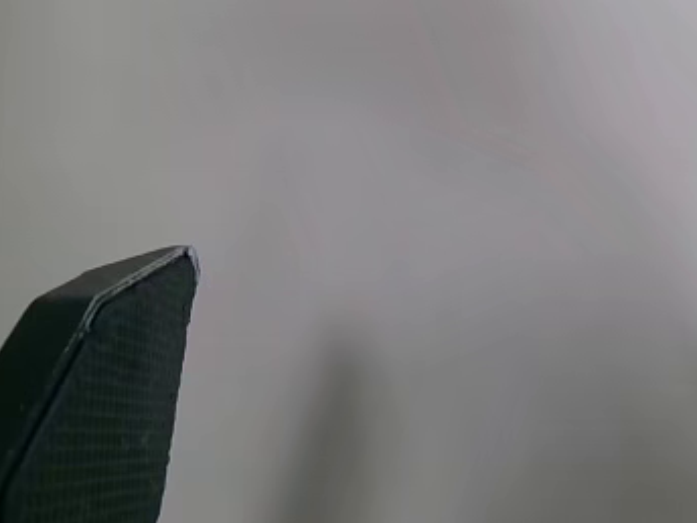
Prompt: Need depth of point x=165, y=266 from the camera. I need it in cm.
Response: Roughly 9.3 centimetres from the viewpoint.

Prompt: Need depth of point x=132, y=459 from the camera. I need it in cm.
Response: Roughly 8.1 centimetres from the viewpoint.

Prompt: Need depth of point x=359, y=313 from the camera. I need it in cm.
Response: Roughly 15.8 centimetres from the viewpoint.

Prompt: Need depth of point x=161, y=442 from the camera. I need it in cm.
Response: Roughly 9.0 centimetres from the viewpoint.

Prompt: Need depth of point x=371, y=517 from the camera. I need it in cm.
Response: Roughly 13.7 centimetres from the viewpoint.

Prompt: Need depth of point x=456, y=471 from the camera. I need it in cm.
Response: Roughly 14.3 centimetres from the viewpoint.

